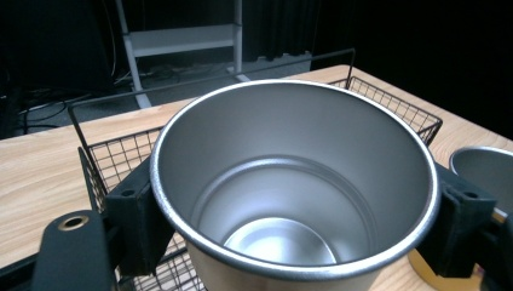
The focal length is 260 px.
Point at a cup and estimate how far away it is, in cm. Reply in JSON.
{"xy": [290, 182], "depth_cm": 11.0}
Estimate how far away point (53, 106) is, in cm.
156.1
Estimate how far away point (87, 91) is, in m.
1.483
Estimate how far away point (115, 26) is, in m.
1.656
